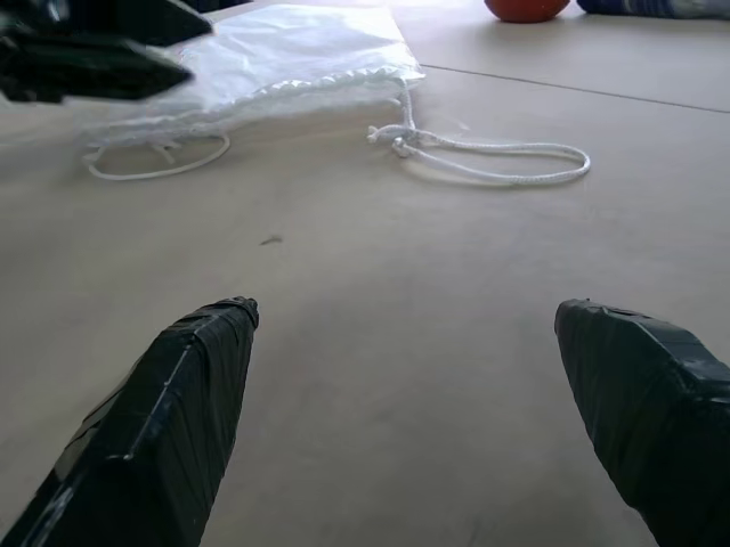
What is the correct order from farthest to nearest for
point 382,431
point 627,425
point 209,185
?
point 209,185 > point 382,431 > point 627,425

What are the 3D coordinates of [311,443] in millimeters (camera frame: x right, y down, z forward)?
(-11, 38, 101)

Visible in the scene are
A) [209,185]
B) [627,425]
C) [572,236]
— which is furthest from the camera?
[209,185]

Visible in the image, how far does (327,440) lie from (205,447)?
38 millimetres

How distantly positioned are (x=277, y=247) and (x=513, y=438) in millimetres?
105

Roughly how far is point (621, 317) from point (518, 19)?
38.8 centimetres

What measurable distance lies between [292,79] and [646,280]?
21.8 cm

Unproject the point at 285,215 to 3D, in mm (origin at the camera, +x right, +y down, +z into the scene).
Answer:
(-30, -24, 184)

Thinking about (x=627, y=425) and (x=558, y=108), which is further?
(x=558, y=108)

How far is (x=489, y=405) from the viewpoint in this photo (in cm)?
10.5

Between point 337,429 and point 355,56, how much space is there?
0.250m

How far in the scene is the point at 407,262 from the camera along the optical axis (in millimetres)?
152

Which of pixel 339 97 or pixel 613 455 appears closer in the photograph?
pixel 613 455

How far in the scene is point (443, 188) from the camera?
0.185 metres

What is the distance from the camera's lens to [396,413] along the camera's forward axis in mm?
108

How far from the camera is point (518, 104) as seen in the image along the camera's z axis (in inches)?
9.40

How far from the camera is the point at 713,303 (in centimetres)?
12.1

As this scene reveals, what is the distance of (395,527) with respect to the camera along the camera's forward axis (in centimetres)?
8.8

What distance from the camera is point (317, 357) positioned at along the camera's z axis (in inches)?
4.82

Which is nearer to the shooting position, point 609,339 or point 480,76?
point 609,339

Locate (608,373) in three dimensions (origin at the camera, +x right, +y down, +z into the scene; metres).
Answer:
(0.043, 0.017, 0.078)

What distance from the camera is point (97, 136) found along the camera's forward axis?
272 mm

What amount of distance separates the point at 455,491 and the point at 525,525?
0.014 meters
